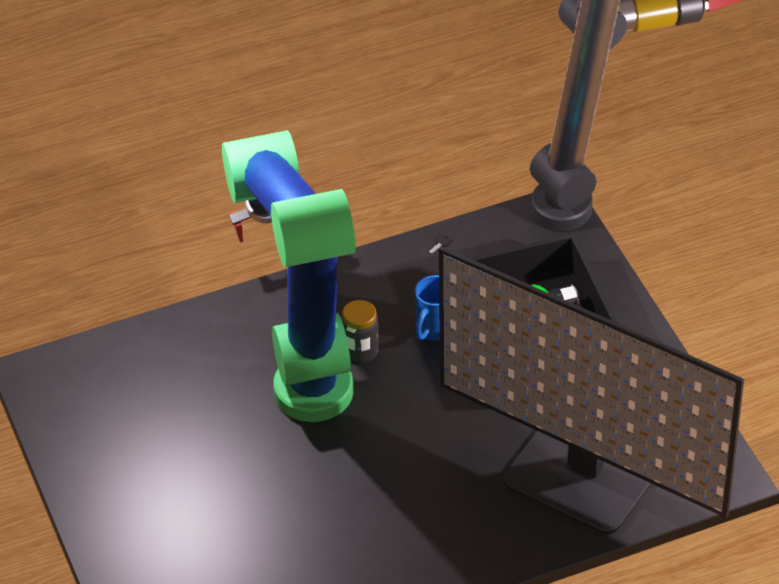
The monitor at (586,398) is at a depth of 4.40m.
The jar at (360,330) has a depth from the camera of 4.68m.
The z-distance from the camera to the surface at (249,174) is 4.52m.
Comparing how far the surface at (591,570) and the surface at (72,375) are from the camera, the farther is the surface at (591,570).
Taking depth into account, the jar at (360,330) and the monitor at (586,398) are 0.48m apart.
